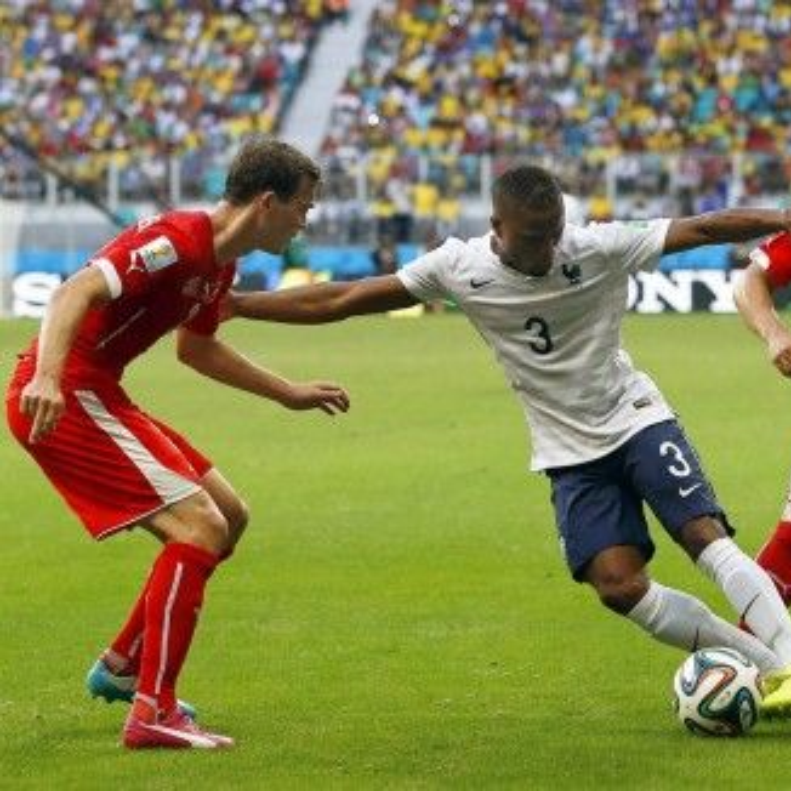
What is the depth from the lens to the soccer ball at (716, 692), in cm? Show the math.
Edge pixels: (717, 647), (717, 737)
Actual size across the line of sight ≈ 28.5 cm
Apparent size = 737 - 647 = 90 px
Focal length ≈ 5280 px
Depth = focal length * actual size / apparent size = 5280 * 28.5 / 90 = 1672.0 cm
